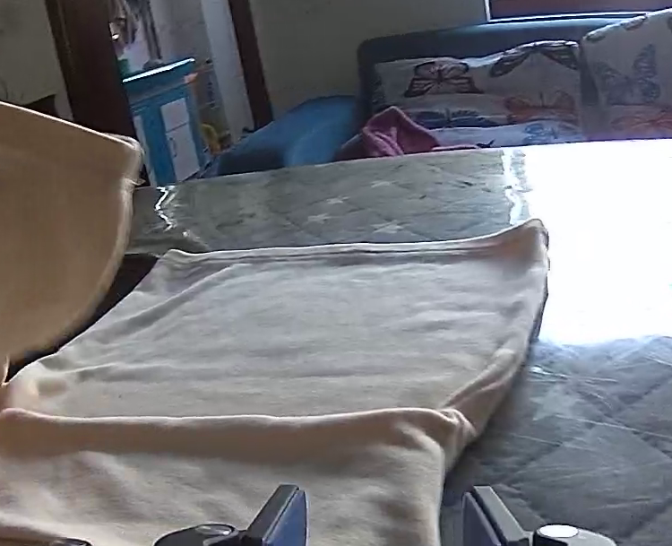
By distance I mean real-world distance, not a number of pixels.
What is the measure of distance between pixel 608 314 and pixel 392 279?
0.426 ft

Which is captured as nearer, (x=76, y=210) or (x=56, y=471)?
(x=76, y=210)

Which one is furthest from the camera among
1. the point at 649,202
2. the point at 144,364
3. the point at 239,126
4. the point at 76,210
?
the point at 239,126

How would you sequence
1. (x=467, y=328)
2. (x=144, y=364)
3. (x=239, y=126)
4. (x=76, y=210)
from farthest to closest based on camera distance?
(x=239, y=126) > (x=144, y=364) > (x=467, y=328) > (x=76, y=210)

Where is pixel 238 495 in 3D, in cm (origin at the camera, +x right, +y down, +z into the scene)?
(-3.6, 7.9, 23.0)

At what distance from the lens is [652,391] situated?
0.25 m

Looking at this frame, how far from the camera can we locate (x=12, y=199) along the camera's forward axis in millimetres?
195

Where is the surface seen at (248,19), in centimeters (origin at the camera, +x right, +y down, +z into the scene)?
(-30.4, -86.6, 215.4)

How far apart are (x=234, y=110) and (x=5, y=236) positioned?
445.5cm

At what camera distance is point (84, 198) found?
0.21m

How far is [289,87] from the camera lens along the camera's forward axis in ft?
7.25

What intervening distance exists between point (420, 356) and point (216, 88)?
433.3 centimetres

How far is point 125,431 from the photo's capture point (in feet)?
0.91

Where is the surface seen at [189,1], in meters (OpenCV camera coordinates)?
(-0.985, -1.816, 4.125)

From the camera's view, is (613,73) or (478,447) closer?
(478,447)

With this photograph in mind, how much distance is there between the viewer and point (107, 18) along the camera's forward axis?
251.7cm

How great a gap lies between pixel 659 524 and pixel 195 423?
184 mm

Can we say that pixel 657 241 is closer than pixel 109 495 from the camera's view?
No

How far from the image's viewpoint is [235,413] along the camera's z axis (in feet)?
0.96

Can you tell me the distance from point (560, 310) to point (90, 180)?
0.781 ft

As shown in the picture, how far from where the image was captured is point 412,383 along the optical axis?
0.28 metres

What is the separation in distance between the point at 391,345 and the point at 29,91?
2.65 m

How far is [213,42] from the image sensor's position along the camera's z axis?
4.26 meters
